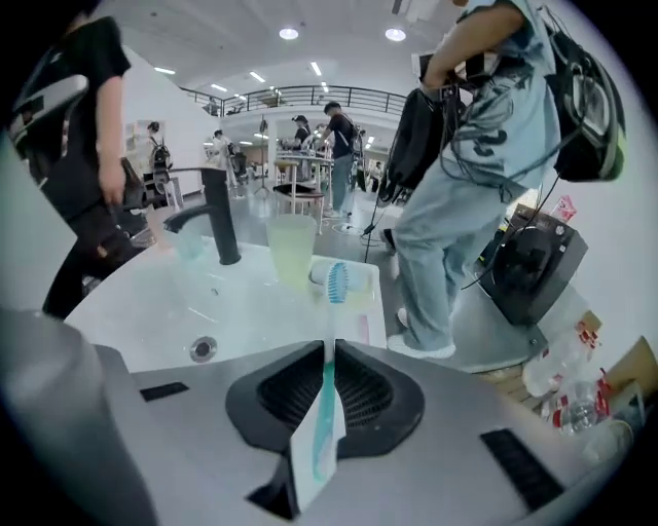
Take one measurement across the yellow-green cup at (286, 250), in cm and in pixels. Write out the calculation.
Real span ≈ 6.7 cm
Opposite edges: (269, 248), (312, 253)
Apparent span = sqrt((312 - 269)^2 + (253 - 248)^2) = 43 px
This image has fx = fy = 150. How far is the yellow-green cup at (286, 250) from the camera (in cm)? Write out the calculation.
Distance = focal length * real span / apparent span = 150 * 6.7 / 43 = 23.4 cm
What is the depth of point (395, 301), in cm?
94.4
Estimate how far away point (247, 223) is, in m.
1.69
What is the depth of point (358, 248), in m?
1.43
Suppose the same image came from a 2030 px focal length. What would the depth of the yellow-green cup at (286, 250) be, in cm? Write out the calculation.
Distance = focal length * real span / apparent span = 2030 * 6.7 / 43 = 316.3 cm
